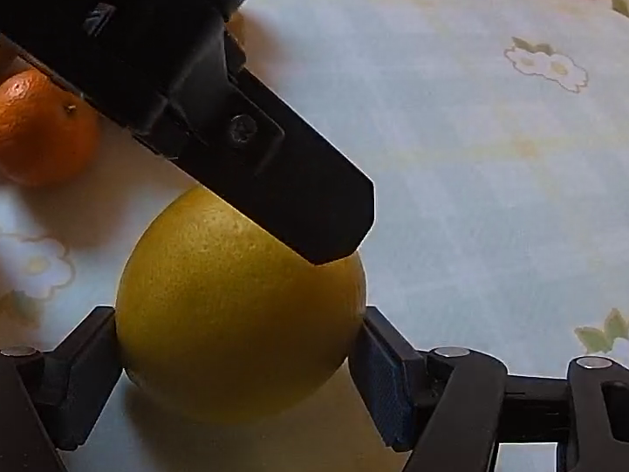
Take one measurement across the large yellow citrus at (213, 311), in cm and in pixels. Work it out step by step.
Actual size ≈ 4.8 cm
Edge pixels: (122, 274), (342, 365)
Size in pixels = √((342 - 122)² + (365 - 274)²) = 238 px
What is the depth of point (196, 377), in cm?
11.8
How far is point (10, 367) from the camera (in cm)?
9.1
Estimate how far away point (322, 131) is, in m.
0.244
